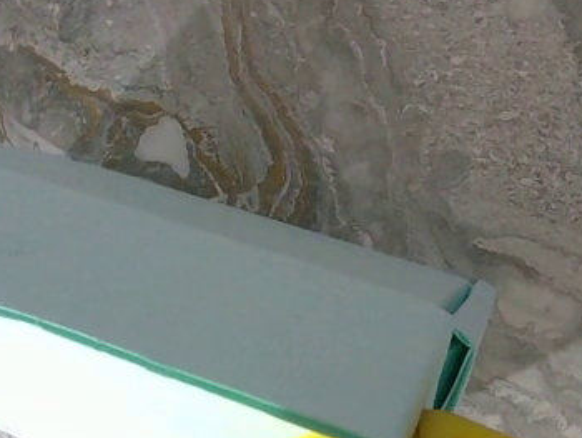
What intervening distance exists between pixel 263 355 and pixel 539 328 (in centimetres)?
12.7

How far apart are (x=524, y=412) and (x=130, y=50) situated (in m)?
0.176

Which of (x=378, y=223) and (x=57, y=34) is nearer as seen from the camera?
(x=378, y=223)

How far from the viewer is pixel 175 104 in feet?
0.744

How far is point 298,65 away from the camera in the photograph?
0.690 ft

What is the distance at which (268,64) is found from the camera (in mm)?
214

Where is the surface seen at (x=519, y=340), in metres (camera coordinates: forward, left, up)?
(0.191, -0.069, -0.037)

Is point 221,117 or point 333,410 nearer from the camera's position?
point 333,410

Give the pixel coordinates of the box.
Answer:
[182, 287]

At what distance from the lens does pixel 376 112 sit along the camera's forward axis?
20.2cm

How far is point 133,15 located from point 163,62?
2.0cm

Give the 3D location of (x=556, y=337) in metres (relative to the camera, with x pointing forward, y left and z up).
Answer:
(0.187, -0.079, -0.036)

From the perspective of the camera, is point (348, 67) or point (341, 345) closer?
point (341, 345)

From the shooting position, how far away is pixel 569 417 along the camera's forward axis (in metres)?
0.187

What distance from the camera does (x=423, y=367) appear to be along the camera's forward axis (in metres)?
0.087

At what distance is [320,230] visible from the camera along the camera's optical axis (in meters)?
0.211

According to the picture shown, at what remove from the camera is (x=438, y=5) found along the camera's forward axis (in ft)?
0.634

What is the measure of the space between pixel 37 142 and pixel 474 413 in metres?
0.179
